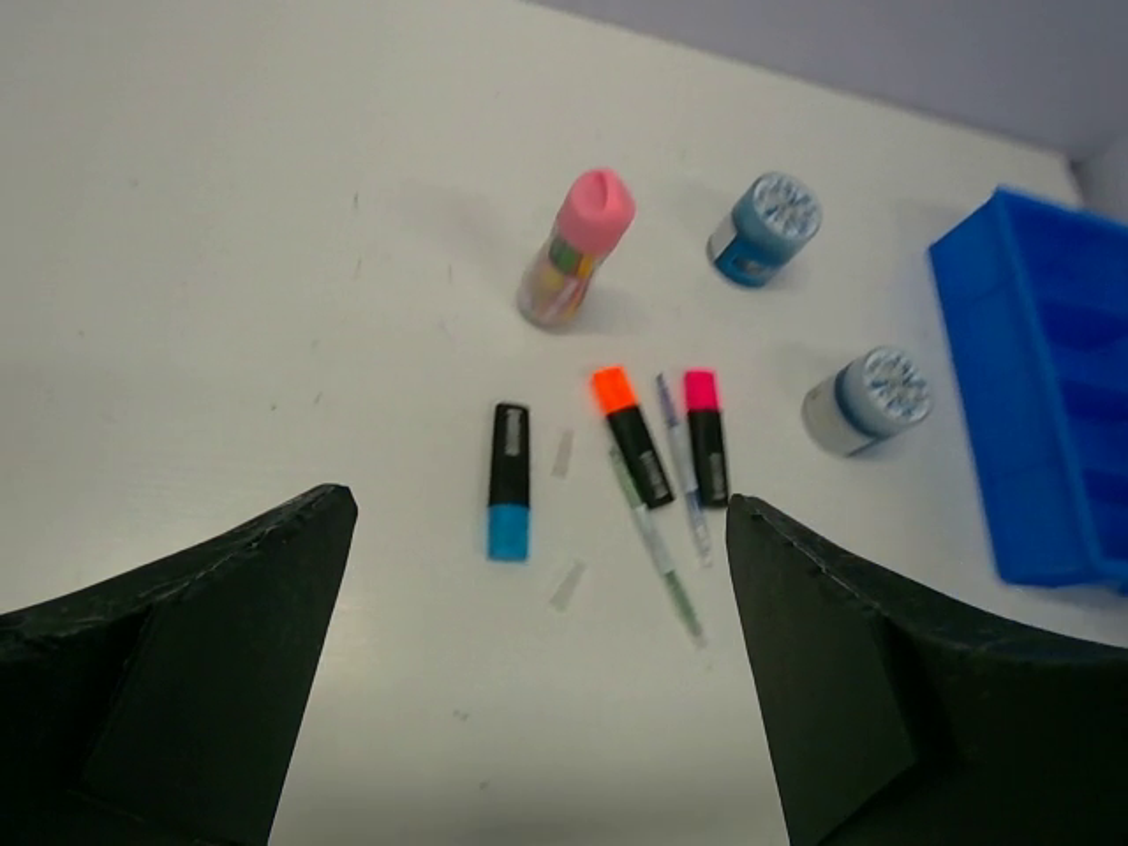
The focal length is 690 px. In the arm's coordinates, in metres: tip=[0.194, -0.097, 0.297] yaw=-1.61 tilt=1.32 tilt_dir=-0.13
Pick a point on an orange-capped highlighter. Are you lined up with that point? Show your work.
Orange-capped highlighter: at (612, 388)
Spot straight below the gripper: (386, 650)
Gap right in the picture ≈ 0.135 m
Gap up in the picture ≈ 0.182 m
Picture right, in the arm's axes = (cos(yaw), sin(yaw)) = (cos(-1.61), sin(-1.61)) = (-0.039, -0.999)
Picture up, in the arm's axes = (-sin(yaw), cos(yaw)) = (0.999, -0.039)
Move = gap right · picture right + gap up · picture up = 0.135 · (-0.039, -0.999) + 0.182 · (0.999, -0.039) = (0.177, -0.142) m
New position = tip + move = (0.194, -0.097) + (0.177, -0.142) = (0.371, -0.239) m
Length of the move = √(0.177² + (-0.142)²) = 0.227 m
Lined up (within 0.02 m)? 0.227 ≥ 0.02, so no
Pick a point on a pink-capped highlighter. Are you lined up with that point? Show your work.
Pink-capped highlighter: at (702, 400)
Spot straight below the gripper: (386, 650)
Gap right in the picture ≈ 0.206 m
Gap up in the picture ≈ 0.184 m
Picture right, in the arm's axes = (cos(yaw), sin(yaw)) = (cos(-1.61), sin(-1.61)) = (-0.039, -0.999)
Picture up, in the arm's axes = (-sin(yaw), cos(yaw)) = (0.999, -0.039)
Move = gap right · picture right + gap up · picture up = 0.206 · (-0.039, -0.999) + 0.184 · (0.999, -0.039) = (0.176, -0.213) m
New position = tip + move = (0.194, -0.097) + (0.176, -0.213) = (0.370, -0.310) m
Length of the move = √(0.176² + (-0.213)²) = 0.276 m
Lined up (within 0.02 m)? 0.276 ≥ 0.02, so no
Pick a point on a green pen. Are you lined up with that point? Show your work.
Green pen: at (644, 520)
Spot straight below the gripper: (386, 650)
Gap right in the picture ≈ 0.162 m
Gap up in the picture ≈ 0.092 m
Picture right, in the arm's axes = (cos(yaw), sin(yaw)) = (cos(-1.61), sin(-1.61)) = (-0.039, -0.999)
Picture up, in the arm's axes = (-sin(yaw), cos(yaw)) = (0.999, -0.039)
Move = gap right · picture right + gap up · picture up = 0.162 · (-0.039, -0.999) + 0.092 · (0.999, -0.039) = (0.086, -0.165) m
New position = tip + move = (0.194, -0.097) + (0.086, -0.165) = (0.280, -0.262) m
Length of the move = √(0.086² + (-0.165)²) = 0.186 m
Lined up (within 0.02 m)? 0.186 ≥ 0.02, so no
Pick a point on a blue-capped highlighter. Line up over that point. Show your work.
Blue-capped highlighter: at (506, 545)
Spot straight below the gripper: (386, 650)
Gap right in the picture ≈ 0.065 m
Gap up in the picture ≈ 0.065 m
Picture right, in the arm's axes = (cos(yaw), sin(yaw)) = (cos(-1.61), sin(-1.61)) = (-0.039, -0.999)
Picture up, in the arm's axes = (-sin(yaw), cos(yaw)) = (0.999, -0.039)
Move = gap right · picture right + gap up · picture up = 0.065 · (-0.039, -0.999) + 0.065 · (0.999, -0.039) = (0.062, -0.067) m
New position = tip + move = (0.194, -0.097) + (0.062, -0.067) = (0.256, -0.164) m
Length of the move = √(0.062² + (-0.067)²) = 0.091 m
Already lined up (within 0.02 m)? 0.091 ≥ 0.02, so no
